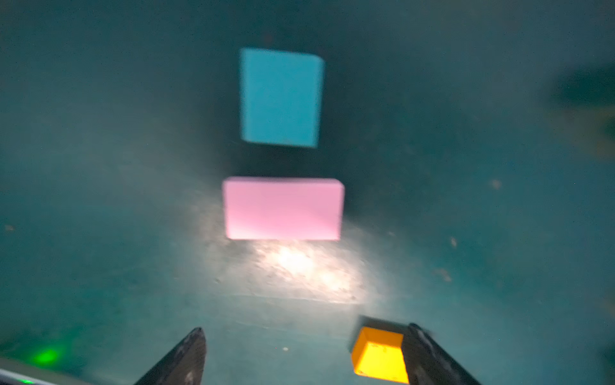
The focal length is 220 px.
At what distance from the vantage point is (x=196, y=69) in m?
0.102

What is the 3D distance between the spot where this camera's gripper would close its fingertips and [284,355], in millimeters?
82

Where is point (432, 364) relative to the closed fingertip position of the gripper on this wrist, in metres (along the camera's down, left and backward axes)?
(-0.004, -0.044, 0.023)

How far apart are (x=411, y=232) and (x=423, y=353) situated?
0.073m

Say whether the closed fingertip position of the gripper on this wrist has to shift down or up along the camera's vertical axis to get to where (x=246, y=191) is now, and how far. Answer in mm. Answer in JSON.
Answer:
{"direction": "up", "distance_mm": 61}

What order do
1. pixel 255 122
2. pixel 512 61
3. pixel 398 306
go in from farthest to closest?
pixel 398 306 → pixel 512 61 → pixel 255 122

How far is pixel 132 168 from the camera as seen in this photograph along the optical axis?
0.114 meters

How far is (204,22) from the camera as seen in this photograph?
0.318ft

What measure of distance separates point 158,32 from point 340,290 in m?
0.162

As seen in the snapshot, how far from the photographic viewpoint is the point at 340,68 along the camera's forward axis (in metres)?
0.105

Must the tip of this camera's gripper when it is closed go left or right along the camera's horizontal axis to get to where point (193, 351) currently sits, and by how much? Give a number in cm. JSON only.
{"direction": "left", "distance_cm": 3.9}

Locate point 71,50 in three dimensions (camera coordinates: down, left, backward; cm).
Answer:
(-6.9, 10.4, -9.7)

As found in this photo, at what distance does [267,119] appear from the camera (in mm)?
85

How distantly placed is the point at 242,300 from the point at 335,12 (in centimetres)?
15.7

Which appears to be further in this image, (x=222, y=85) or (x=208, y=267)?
(x=208, y=267)

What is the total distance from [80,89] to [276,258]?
125 millimetres

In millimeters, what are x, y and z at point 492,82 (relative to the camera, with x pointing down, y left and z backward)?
(-62, -98, -111)

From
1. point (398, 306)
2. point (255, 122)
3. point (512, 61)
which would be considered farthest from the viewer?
point (398, 306)

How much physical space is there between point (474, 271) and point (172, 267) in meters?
0.199

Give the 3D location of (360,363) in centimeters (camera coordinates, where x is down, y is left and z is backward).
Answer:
(9.7, -4.0, -14.7)

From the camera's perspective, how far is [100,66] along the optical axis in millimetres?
100

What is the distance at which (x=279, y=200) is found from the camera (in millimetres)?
110

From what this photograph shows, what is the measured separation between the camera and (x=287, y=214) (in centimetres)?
11.2

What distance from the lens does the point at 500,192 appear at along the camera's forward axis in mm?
130

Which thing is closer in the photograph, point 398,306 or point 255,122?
point 255,122

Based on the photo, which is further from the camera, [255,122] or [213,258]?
[213,258]

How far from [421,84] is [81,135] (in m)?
0.173
